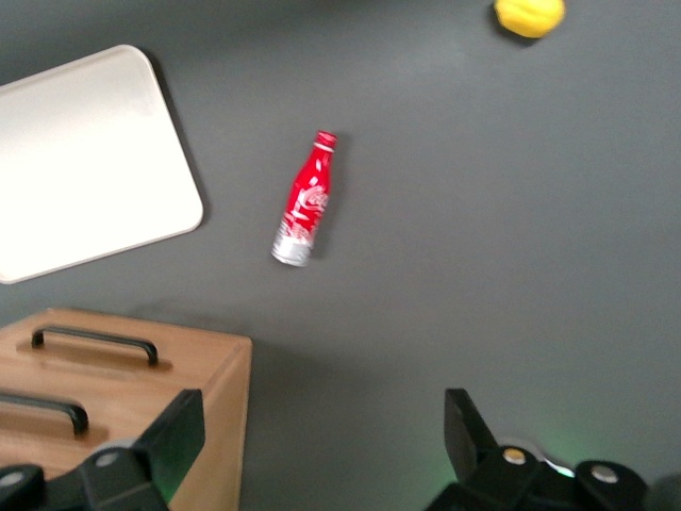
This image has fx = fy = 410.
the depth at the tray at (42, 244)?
Approximately 63.3 cm.
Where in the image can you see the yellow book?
I don't see the yellow book anywhere in the frame.
